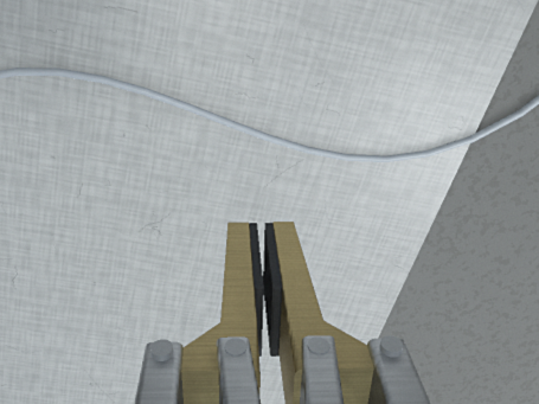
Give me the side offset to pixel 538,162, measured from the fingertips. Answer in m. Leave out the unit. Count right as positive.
0.138

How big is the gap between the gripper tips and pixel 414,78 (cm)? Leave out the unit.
11.8

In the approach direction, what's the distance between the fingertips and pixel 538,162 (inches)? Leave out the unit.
3.6

